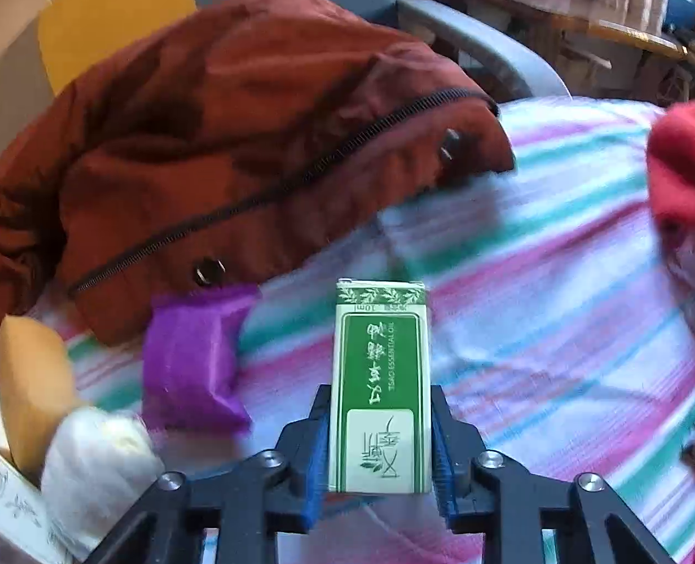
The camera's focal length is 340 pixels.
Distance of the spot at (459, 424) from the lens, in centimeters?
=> It's 8.9 cm away.
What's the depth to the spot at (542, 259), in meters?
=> 0.141 m or so.
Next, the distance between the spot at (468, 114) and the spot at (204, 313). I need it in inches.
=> About 5.6 in, straight-line.
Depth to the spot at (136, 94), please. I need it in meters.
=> 0.133 m.
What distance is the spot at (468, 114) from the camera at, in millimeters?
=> Looks like 133 mm.
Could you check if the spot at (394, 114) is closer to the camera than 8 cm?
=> No.
